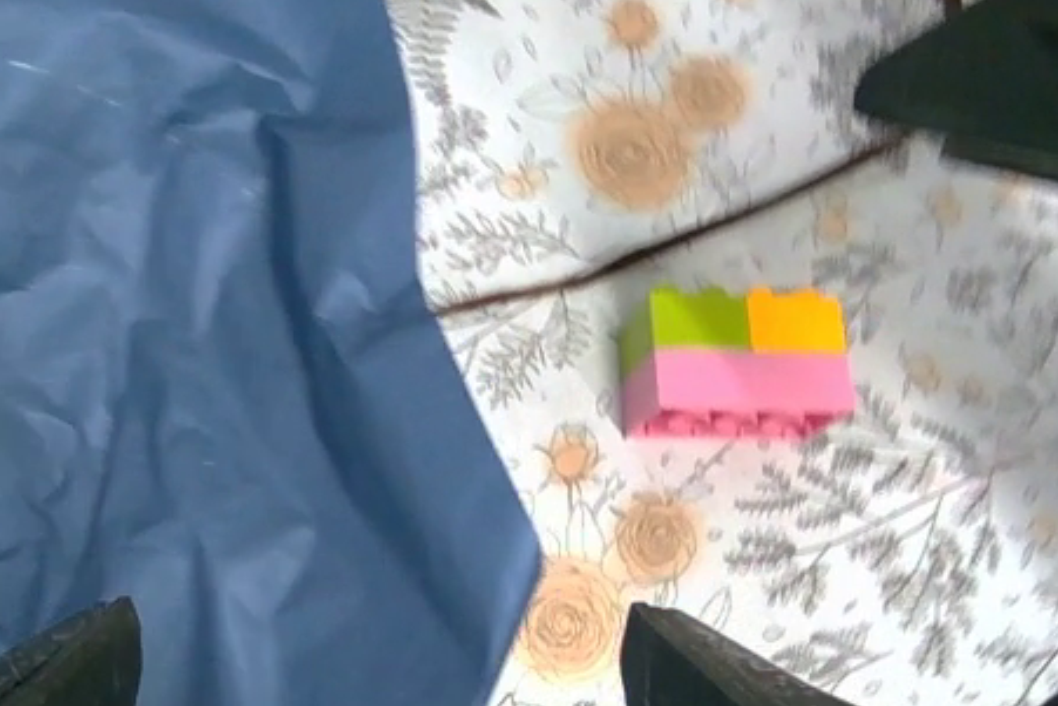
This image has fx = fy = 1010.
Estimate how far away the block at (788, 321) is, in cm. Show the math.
Physical span ≈ 3.1 cm
Endpoints: (749, 321), (843, 321)
Span in the image = 843 − 749 = 94 px
Depth = focal length × physical span / span in the image = 1010 × 3.1 / 94 = 33.3 cm
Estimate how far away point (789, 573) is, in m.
0.332
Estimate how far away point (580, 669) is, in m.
0.317
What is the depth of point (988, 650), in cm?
33.3
